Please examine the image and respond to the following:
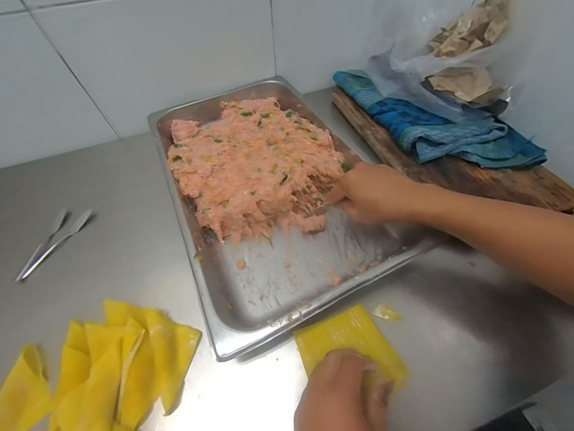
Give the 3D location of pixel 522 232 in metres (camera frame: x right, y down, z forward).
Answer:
(0.241, 0.017, 0.252)

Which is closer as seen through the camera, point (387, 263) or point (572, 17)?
point (387, 263)

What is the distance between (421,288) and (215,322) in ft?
1.15

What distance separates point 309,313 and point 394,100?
464mm

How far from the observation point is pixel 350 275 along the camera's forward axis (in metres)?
0.35

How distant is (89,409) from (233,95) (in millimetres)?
592

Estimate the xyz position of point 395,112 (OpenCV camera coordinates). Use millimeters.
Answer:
(210, -199, 475)

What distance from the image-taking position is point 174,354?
303 millimetres

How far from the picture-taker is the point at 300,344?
1.016 ft

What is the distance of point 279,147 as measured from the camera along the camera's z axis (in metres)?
0.44

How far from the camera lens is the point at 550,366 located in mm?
331

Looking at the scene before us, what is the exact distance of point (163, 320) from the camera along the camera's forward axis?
1.058 ft

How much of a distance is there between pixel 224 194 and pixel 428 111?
410 mm

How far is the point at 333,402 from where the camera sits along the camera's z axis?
0.22 m

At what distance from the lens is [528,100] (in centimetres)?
57.7

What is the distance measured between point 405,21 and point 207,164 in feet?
1.57

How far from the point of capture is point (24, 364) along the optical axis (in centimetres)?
29.4

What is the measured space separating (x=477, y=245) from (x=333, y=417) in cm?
24.1

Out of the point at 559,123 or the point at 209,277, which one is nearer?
the point at 209,277

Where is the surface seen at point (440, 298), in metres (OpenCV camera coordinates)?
(0.258, 0.140, 0.413)

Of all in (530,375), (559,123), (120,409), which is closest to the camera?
(120,409)

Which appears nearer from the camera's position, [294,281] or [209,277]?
[209,277]

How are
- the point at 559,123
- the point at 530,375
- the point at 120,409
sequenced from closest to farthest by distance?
the point at 120,409
the point at 530,375
the point at 559,123
